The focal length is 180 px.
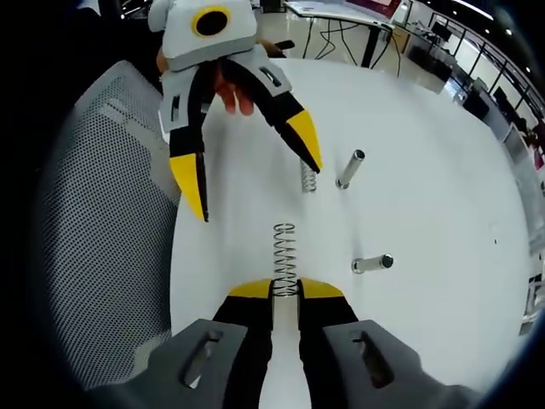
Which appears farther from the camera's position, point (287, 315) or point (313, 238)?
point (313, 238)

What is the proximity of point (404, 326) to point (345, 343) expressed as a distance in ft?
0.596

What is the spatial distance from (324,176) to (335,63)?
14.45 inches

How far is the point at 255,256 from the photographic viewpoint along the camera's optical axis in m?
0.175

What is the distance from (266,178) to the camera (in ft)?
0.690

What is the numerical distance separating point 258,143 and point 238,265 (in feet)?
0.511

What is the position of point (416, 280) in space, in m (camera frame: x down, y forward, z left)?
(0.095, 0.156, -0.166)

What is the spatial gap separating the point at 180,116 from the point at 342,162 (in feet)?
0.626

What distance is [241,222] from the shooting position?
0.189 metres

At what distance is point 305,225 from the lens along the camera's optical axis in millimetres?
187

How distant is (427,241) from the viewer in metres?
0.174

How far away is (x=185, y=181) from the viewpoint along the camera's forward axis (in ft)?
0.365

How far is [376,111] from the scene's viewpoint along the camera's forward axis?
0.270 m

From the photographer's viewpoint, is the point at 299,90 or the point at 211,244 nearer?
the point at 211,244

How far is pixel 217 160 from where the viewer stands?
223mm

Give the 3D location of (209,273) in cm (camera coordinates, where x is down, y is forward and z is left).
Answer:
(7.5, 16.7, 7.2)
